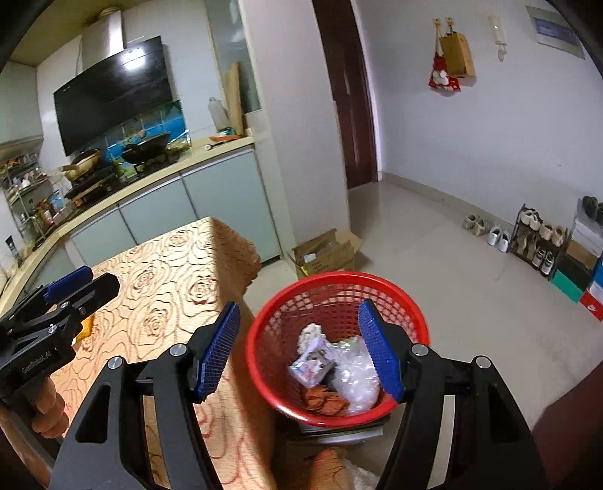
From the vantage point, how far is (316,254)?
1.129 m

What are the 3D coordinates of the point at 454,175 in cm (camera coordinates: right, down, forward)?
(124.0, -57.5, 149.5)

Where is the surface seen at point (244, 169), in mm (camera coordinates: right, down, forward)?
(-275, -386, 1086)

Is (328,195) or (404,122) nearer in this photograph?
(328,195)

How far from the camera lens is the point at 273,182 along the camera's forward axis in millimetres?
1031

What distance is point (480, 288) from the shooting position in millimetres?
938

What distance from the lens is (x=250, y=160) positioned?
3.530 ft

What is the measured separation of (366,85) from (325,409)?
2.333 meters

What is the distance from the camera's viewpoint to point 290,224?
3.483 ft

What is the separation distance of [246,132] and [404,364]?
3.852 ft

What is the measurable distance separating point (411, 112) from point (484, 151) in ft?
2.343

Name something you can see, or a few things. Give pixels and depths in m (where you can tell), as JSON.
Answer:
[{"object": "shoe rack", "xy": [535, 241]}, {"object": "red mesh basket", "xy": [339, 277]}, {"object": "small printed packet", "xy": [313, 368], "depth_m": 0.283}, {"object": "clear plastic bag", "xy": [356, 373]}, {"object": "open cardboard box", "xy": [324, 253], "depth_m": 1.055}, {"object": "orange scrap", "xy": [324, 401], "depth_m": 0.253}]

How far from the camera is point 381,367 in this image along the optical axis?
0.080m

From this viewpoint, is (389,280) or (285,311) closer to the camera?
(285,311)

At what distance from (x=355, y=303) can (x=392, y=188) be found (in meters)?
2.006

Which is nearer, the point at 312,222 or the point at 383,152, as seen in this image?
the point at 312,222

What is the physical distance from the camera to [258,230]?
1282 millimetres

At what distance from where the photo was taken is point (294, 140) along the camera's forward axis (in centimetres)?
86.0
